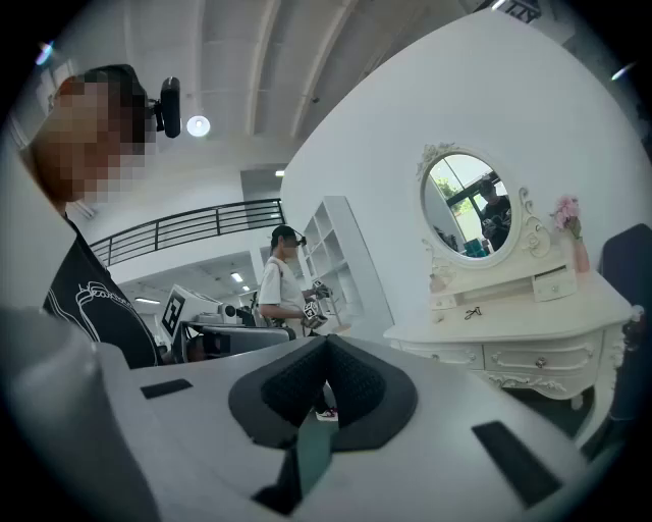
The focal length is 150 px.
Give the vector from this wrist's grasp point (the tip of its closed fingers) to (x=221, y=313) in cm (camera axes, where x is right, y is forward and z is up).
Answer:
(-14.1, 8.3, -2.2)

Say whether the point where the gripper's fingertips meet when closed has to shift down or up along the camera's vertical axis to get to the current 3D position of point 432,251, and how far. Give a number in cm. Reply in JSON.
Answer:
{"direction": "up", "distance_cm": 11.1}

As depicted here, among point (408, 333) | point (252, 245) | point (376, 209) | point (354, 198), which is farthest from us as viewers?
point (252, 245)

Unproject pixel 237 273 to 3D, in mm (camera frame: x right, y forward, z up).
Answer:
(-2599, 4203, -380)

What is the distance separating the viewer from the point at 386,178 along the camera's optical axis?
1.023 meters

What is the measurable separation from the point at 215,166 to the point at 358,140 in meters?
4.800

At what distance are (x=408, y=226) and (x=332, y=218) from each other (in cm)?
66.2

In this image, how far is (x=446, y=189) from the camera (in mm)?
693

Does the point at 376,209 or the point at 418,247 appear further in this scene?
the point at 376,209

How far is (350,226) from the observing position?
4.679ft

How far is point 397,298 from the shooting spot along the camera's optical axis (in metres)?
1.197

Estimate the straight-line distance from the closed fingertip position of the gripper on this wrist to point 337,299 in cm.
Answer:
180.5

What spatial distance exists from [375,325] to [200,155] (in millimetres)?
6398

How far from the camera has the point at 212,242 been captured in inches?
116.35

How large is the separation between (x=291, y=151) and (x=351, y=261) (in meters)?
5.125

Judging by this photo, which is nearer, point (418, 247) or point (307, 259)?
point (418, 247)

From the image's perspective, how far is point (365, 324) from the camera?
1175 millimetres

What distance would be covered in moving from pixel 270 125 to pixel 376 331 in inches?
244.00

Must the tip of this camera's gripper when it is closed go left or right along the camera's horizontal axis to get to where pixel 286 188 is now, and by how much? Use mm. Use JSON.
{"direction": "left", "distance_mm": 854}

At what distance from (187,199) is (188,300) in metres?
5.064

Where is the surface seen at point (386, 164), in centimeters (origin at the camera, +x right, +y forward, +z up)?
(44.7, 98.1, 70.6)

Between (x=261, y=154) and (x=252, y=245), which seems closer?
(x=252, y=245)

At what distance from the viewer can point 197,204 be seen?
3.292m

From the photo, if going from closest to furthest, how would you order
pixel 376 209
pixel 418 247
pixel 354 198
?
pixel 418 247 → pixel 376 209 → pixel 354 198

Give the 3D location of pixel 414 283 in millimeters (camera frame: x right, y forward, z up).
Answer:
(643, 1027, -168)

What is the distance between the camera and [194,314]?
0.503 feet

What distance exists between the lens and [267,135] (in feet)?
14.194
